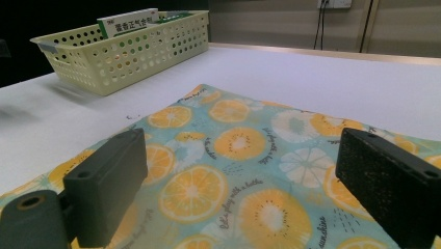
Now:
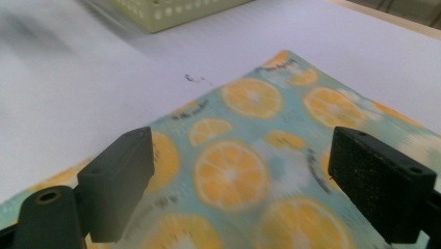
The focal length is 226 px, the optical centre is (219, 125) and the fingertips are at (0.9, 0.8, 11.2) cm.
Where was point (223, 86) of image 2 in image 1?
[149, 115]
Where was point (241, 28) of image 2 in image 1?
[173, 79]
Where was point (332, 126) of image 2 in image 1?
[227, 121]
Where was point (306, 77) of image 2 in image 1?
[212, 97]
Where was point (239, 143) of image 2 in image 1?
[156, 145]
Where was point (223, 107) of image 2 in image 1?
[146, 126]
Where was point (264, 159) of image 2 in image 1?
[173, 150]
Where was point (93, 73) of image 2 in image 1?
[55, 129]
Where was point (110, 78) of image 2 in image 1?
[68, 130]
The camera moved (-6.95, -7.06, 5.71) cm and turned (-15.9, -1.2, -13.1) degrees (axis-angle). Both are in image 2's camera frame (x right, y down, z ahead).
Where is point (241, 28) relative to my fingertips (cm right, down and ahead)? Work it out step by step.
Match in image 1: (173, 79)
Lens distortion: small
Without the rotation = (173, 79) rotated by (15.9, 1.2, 13.1) degrees = (194, -1)
Parallax in x = 194 − 241 = -47 px
Pixels from centre = 194 − 219 = -25 px
Depth = (focal length × move right − pixels from centre × move ahead) / parallax = (226 × (-6.95) − (-25) × 5.71) / (-47) = (-1570.7 − (-142.75)) / (-47) = -1427.95 / (-47) = 30.4 cm
Right of the camera = (x − centre x) × depth / focal length = (241 − 219) × 30.4 / 226 = 3.0 cm
Down from the camera = (y − centre y) × depth / focal length = (28 − 125) × 30.4 / 226 = -13.0 cm
From the fingertips = (right, down, depth) − fingertips = (3.0, -13.0, 30.4) − (0.9, 0.8, 11.2) = (2.1, -13.8, 19.2) cm
If I closed now, would that point be between the fingertips? no
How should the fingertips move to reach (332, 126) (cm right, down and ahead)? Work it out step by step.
Match in image 1: (227, 121)
Lens distortion: small
Without the rotation = (227, 121) rotated by (15.9, 1.2, 13.1) degrees = (240, 59)
Parallax in x = 240 − 332 = -92 px
Pixels from centre = 240 − 219 = 21 px
Depth = (focal length × move right − pixels from centre × move ahead) / parallax = (226 × (-6.95) − 21 × 5.71) / (-92) = (-1570.7 − 119.91) / (-92) = -1690.61 / (-92) = 18.4 cm
Right of the camera = (x − centre x) × depth / focal length = (332 − 219) × 18.4 / 226 = 9.2 cm
Down from the camera = (y − centre y) × depth / focal length = (126 − 125) × 18.4 / 226 = 0.1 cm
From the fingertips = (right, down, depth) − fingertips = (9.2, 0.1, 18.4) − (0.9, 0.8, 11.2) = (8.3, -0.7, 7.2) cm
If I closed now, would that point be between the fingertips? no
